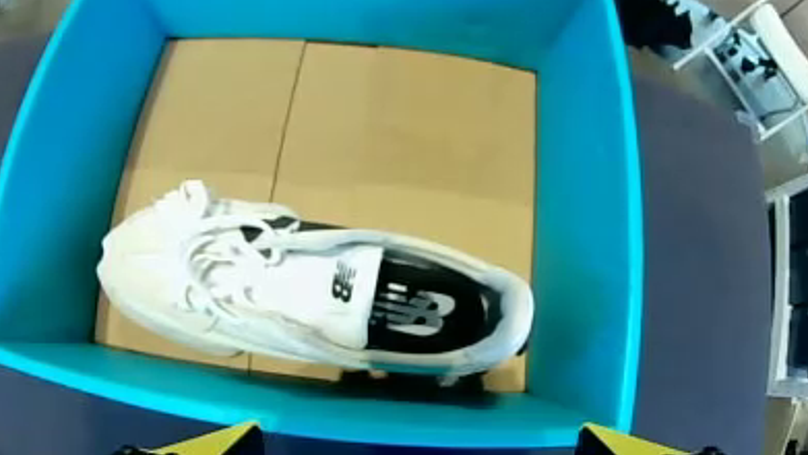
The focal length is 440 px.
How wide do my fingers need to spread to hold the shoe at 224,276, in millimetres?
around 70 millimetres
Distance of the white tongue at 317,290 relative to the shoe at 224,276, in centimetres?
around 5.8 centimetres
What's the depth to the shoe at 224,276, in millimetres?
around 225 millimetres
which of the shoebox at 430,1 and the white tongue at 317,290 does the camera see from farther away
the shoebox
